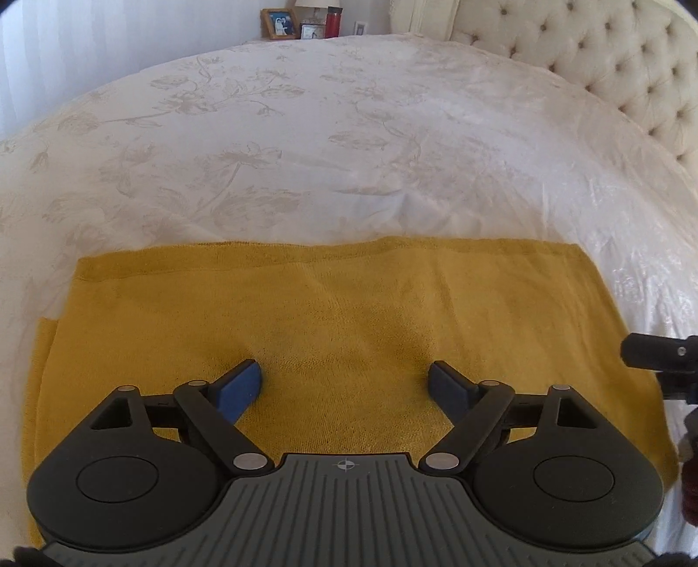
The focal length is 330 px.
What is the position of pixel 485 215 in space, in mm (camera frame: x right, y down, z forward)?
(123, -68, 262)

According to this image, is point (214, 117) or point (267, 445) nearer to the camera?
point (267, 445)

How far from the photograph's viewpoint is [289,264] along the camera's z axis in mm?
178

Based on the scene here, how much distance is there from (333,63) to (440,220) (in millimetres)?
483

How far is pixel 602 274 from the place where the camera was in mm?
252

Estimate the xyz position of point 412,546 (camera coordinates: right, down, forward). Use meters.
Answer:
(0.011, 0.040, 0.039)

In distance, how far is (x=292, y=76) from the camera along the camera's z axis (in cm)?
43.0

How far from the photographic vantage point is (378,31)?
1130 millimetres

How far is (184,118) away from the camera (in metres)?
0.317

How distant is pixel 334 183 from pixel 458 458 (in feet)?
0.732

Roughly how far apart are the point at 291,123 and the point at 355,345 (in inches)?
10.97

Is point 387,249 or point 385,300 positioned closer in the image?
point 385,300

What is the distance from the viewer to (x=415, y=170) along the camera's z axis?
287 mm

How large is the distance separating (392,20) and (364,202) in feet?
4.419

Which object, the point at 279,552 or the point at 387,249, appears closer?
the point at 279,552

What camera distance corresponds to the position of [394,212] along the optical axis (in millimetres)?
233

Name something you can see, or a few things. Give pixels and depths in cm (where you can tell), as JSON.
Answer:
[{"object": "red cup", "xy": [333, 22], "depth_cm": 95.1}, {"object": "white bedspread", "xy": [349, 152], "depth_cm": 28.7}, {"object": "tufted cream headboard", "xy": [611, 57]}, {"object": "mustard-yellow knit garment", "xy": [349, 305], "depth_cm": 16.3}]

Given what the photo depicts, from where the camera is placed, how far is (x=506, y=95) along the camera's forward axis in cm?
63.4
